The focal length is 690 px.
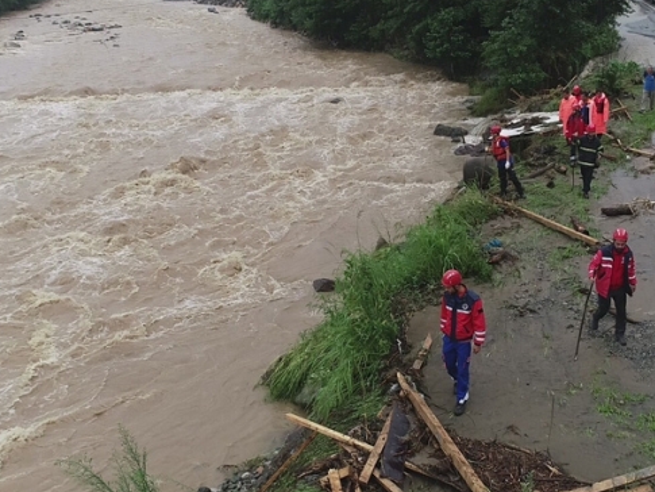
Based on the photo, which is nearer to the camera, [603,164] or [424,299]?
[424,299]

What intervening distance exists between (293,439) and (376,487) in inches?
81.0

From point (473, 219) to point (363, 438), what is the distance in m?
6.48

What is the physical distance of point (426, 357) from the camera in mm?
8724

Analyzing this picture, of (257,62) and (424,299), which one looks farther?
(257,62)

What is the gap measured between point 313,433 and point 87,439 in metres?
3.98

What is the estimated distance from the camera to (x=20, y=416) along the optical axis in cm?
1063

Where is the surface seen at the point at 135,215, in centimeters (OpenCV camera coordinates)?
(-460, -74, 1750)

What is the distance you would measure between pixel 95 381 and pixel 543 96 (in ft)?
55.9

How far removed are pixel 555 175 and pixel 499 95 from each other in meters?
10.1

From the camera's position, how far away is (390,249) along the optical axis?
1222 centimetres

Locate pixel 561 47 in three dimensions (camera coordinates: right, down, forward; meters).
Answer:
(8.46, -7.18, 24.38)

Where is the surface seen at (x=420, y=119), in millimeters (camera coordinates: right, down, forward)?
(3385, -4560, 24837)

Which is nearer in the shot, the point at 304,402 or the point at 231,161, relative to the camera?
the point at 304,402

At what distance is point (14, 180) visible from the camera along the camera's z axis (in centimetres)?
2031

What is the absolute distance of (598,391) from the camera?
25.4 feet

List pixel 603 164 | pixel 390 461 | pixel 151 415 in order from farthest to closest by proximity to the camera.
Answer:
pixel 603 164
pixel 151 415
pixel 390 461

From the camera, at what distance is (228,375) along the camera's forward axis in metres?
11.2

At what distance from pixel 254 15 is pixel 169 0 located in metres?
27.2

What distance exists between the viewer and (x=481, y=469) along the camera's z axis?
6617 mm

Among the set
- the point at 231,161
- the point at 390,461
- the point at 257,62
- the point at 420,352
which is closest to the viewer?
the point at 390,461

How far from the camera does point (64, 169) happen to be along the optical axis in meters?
21.1

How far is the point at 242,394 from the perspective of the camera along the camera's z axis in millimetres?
10640
